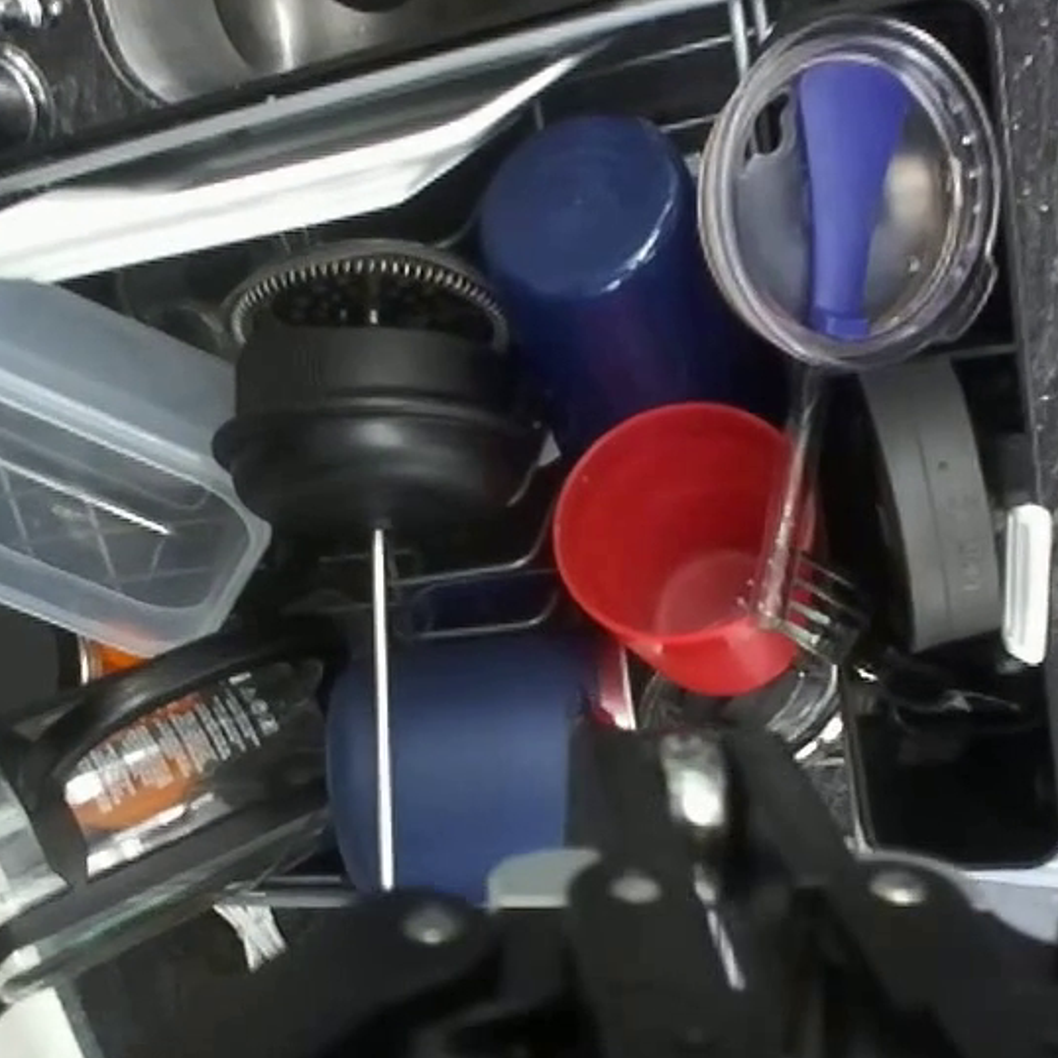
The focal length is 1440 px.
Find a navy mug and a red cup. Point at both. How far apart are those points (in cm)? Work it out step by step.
Navy mug: at (490, 695), depth ≈ 47.9 cm
Red cup: at (665, 498), depth ≈ 48.0 cm
Gap across the image ≈ 8.8 cm
Depth gap = 48.0 − 47.9 = 0.1 cm
Total distance = √(gap across the image² + depth gap²) = √(8.8² + 0.1²) = 8.8 cm
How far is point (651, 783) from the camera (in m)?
0.153
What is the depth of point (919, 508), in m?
0.365
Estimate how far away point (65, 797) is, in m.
0.519
